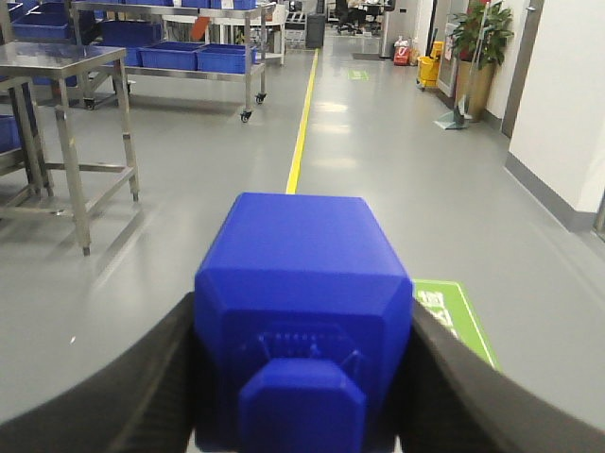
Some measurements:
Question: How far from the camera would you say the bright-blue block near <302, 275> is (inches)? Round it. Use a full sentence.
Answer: In camera coordinates, the bright-blue block near <302, 275> has a depth of 4 in.

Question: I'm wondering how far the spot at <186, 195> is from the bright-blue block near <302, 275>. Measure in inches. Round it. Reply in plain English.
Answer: Straight-line distance, the bright-blue block near <302, 275> to the spot at <186, 195>: 101 in.

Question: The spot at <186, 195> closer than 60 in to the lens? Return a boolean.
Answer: false

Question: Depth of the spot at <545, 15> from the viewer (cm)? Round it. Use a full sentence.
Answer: From the viewpoint of this photo, the spot at <545, 15> is 278 cm away.

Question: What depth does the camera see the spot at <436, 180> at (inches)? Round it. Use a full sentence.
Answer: The range from the camera to the spot at <436, 180> is 117 in.

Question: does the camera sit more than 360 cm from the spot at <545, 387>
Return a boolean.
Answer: false

